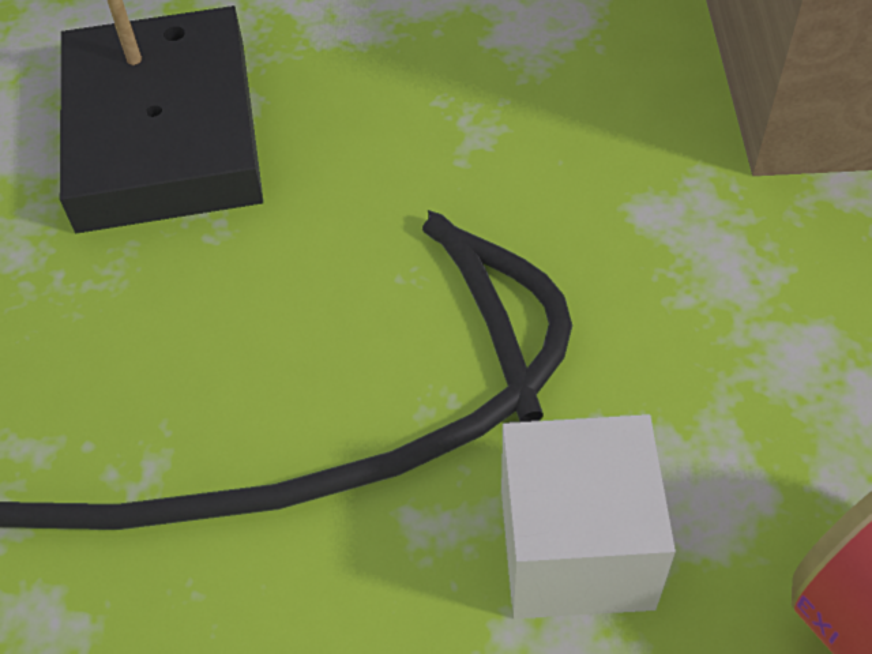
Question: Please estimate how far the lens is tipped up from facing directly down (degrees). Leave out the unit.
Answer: 35

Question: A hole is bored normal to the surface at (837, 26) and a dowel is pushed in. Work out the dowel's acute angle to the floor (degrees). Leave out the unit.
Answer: 0

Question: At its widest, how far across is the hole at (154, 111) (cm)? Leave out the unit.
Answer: 0.5

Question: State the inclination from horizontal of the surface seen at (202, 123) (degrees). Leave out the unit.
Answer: 0

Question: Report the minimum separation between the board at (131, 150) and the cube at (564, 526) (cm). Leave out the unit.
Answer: 11.9

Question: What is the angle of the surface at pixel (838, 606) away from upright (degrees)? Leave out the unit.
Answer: 18

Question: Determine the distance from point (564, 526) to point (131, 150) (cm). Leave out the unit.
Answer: 17.7

